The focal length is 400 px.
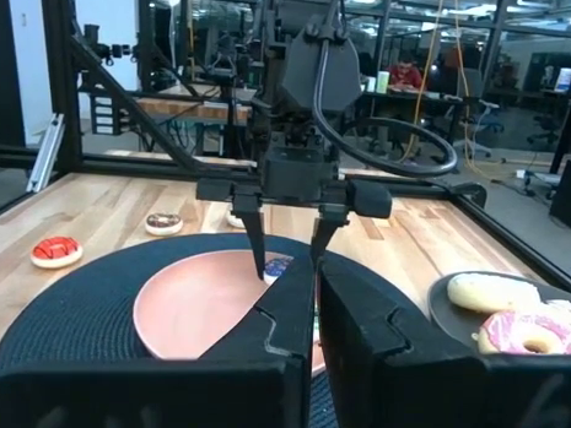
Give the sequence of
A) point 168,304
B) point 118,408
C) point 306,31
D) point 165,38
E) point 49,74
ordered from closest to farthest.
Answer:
point 118,408 → point 306,31 → point 168,304 → point 49,74 → point 165,38

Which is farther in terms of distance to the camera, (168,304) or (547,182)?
(547,182)

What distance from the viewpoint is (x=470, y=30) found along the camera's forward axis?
3964 mm

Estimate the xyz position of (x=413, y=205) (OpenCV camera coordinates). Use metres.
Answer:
(0.237, -0.016, 0.743)

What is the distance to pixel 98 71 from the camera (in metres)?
0.719

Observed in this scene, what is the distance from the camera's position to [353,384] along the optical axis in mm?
73

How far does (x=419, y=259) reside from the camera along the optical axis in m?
0.537

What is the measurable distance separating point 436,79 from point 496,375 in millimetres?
4541

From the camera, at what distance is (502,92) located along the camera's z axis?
416.8 cm

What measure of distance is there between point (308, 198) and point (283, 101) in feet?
0.270

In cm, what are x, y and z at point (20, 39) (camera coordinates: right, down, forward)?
(-208.1, -136.8, 309.7)

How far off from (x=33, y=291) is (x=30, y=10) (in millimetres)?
3639

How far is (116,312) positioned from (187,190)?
36.1cm

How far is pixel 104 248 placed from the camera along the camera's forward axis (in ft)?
1.614

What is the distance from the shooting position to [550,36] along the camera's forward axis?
388.5cm

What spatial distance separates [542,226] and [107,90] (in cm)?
327.7

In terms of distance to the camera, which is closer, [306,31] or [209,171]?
[306,31]

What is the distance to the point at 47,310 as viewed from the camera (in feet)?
1.192

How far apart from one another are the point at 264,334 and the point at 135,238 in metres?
0.498

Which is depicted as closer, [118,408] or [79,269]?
[118,408]

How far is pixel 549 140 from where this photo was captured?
163.72 inches

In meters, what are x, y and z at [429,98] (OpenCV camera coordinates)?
(1.444, -1.161, 4.003)

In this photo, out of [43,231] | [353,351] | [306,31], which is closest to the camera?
[353,351]
